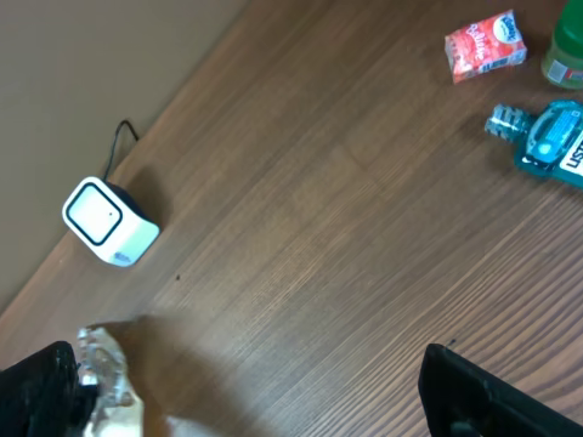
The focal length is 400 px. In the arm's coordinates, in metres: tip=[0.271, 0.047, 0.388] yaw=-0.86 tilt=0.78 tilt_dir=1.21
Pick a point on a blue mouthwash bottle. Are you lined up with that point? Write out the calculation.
Blue mouthwash bottle: pixel (579, 147)
Where the gripper would land if it went straight down: (400, 323)
Gap right in the image: about 0.180 m
Gap up in the image: about 0.166 m
Image right, in the arm's axes = (cos(yaw), sin(yaw)) = (cos(-0.86), sin(-0.86)) = (0.652, -0.758)
Image up, in the arm's axes = (-sin(yaw), cos(yaw)) = (0.758, 0.652)
Move = gap right * image right + gap up * image up = 0.180 * (0.652, -0.758) + 0.166 * (0.758, 0.652) = (0.243, -0.028) m
Target = tip + move = (0.271, 0.047) + (0.243, -0.028) = (0.514, 0.019) m
Length of the move = sqrt(0.243^2 + (-0.028)^2) = 0.245 m
Lined up (within 0.02 m)? 0.245 >= 0.02, so no
